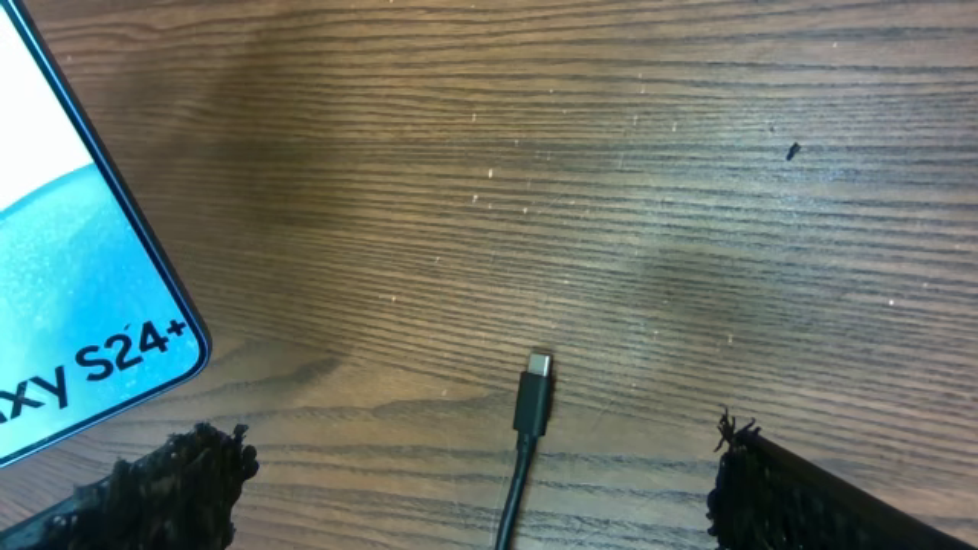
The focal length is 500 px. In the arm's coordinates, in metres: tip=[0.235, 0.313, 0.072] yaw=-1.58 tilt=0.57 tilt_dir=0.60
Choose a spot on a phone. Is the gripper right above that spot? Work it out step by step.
Phone: pixel (103, 330)
Where the gripper would land: (567, 382)
Error right in the image ≈ -0.094 m
Error up in the image ≈ 0.021 m
Image right, in the arm's axes = (cos(yaw), sin(yaw)) = (cos(-1.58), sin(-1.58)) = (-0.009, -1.000)
Image up, in the arm's axes = (-sin(yaw), cos(yaw)) = (1.000, -0.009)
Move = error right × image right + error up × image up = -0.094 × (-0.009, -1.000) + 0.021 × (1.000, -0.009) = (0.022, 0.094) m
Target = tip + move = (0.235, 0.313) + (0.022, 0.094) = (0.257, 0.407) m
Length of the move = √(0.022² + 0.094²) = 0.097 m
Lined up (within 0.02 m)? 0.097 ≥ 0.02, so no
